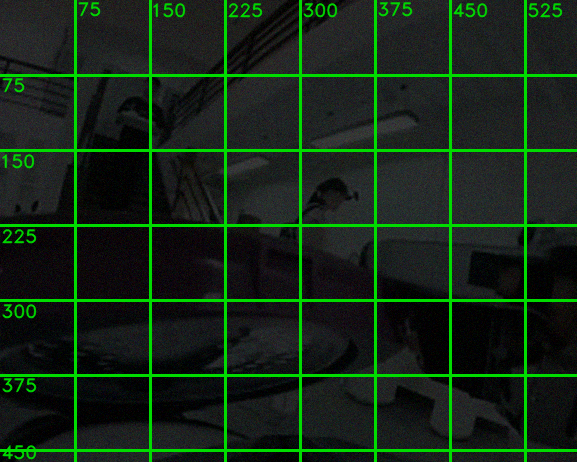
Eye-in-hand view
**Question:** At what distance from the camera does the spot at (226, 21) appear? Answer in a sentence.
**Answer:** I'd estimate 22.5ft.

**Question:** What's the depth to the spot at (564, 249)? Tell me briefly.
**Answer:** Maybe 0.5ft.

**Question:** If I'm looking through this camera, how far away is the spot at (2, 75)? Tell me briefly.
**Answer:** Around 15.0ft.

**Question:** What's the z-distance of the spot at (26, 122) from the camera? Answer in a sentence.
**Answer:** I'd estimate 15.8ft.

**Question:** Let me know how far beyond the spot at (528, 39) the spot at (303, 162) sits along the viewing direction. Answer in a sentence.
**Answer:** Depth difference is 9.3ft.

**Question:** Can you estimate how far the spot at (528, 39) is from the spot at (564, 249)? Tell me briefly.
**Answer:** Just about 7.3ft.

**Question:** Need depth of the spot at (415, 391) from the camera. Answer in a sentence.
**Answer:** I'd estimate 8.4ft.

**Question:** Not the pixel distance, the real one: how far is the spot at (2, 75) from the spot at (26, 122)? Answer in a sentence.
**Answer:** It comes to 3.2ft.

